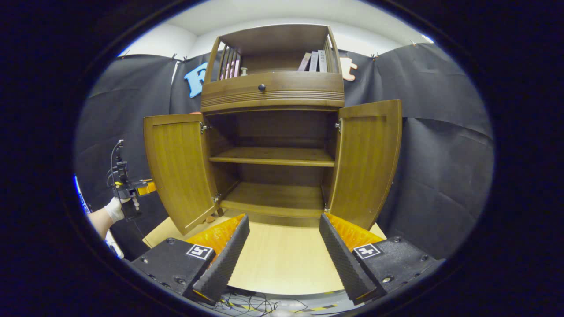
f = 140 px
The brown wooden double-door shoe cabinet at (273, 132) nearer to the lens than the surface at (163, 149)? No
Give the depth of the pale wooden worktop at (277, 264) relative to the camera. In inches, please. 15.5 inches
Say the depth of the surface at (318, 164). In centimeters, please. 50.9 centimeters
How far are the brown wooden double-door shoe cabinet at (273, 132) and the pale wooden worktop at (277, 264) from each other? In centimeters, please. 77.4 centimeters
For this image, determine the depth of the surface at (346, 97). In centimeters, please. 88.2 centimeters
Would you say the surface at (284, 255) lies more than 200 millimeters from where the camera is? Yes
